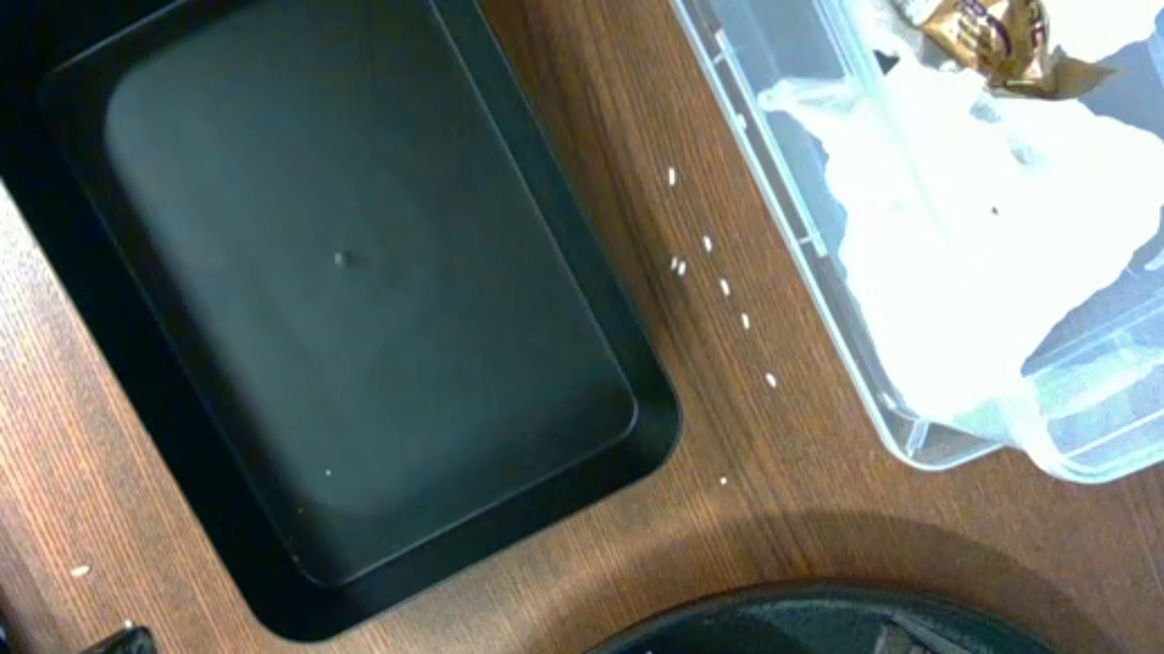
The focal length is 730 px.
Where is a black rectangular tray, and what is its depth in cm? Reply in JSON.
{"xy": [275, 160], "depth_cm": 30.8}
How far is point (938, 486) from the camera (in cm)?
33.1
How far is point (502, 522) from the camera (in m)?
0.318
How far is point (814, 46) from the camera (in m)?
0.301
